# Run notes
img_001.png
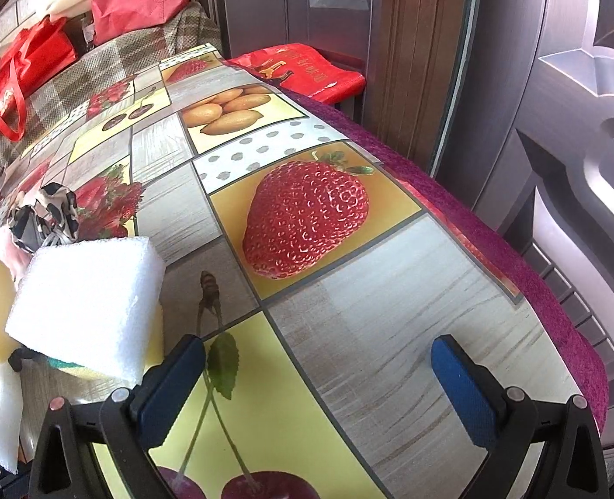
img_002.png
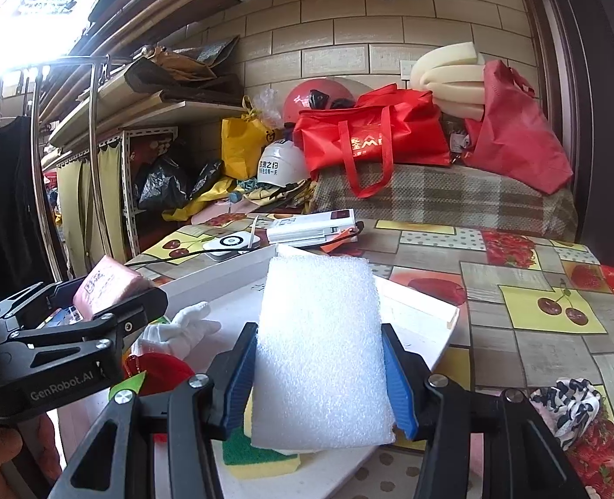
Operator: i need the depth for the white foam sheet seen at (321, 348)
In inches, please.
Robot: About 4.0 inches
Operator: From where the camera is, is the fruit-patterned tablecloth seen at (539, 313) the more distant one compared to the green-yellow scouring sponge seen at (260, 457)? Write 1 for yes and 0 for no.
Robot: 1
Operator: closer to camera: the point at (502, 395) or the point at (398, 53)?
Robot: The point at (502, 395)
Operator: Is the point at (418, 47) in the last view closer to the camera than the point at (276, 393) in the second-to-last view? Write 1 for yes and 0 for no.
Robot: 0
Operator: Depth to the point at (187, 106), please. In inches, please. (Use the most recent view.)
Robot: About 27.5 inches
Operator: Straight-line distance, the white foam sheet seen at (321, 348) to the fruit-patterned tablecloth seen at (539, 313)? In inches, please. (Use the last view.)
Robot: About 12.1 inches
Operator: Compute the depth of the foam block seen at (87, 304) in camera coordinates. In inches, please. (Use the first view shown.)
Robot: About 2.8 inches
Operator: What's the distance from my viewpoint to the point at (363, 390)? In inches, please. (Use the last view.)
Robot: About 3.5 inches
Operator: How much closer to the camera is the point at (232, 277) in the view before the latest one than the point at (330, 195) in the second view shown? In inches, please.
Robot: 23.4 inches
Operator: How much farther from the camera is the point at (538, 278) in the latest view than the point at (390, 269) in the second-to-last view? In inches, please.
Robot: 6.9 inches
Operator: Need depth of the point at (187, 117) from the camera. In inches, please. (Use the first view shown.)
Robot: About 9.2 inches
